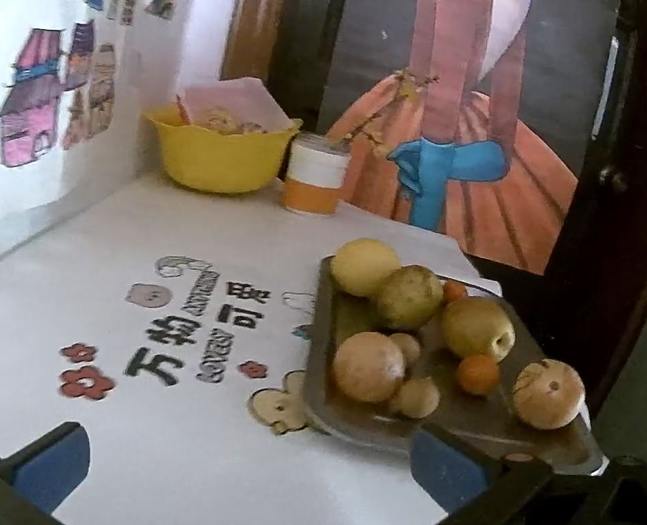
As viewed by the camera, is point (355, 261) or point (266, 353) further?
point (355, 261)

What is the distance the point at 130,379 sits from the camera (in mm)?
263

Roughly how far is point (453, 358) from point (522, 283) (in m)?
0.813

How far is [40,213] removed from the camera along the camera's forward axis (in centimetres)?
40.8

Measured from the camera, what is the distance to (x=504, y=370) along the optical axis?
1.313 feet

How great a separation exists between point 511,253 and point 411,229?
0.434m

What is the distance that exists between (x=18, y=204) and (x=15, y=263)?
48mm

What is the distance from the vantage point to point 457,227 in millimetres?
1077

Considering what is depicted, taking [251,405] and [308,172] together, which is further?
[308,172]

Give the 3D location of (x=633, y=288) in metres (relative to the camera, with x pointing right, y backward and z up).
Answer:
(0.670, -0.929, -0.039)

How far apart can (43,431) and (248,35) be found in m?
0.692

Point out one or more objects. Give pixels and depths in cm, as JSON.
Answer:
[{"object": "orange-and-white cup", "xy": [314, 173], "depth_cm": 67.0}, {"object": "green pear", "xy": [407, 297], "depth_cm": 40.4}, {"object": "yellow-green apple", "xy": [476, 328], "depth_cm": 37.5}, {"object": "yellow bowl", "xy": [218, 159], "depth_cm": 62.2}, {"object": "grey metal tray", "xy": [324, 376], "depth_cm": 30.1}, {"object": "yellow lemon", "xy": [365, 266], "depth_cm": 45.0}]

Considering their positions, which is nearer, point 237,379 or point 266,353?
point 237,379

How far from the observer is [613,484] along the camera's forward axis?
0.073 m

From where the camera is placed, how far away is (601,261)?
1.052 m

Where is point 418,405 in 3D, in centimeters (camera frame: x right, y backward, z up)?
(6.0, -29.5, -8.6)

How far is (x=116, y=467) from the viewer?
200 mm

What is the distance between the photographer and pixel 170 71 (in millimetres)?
716
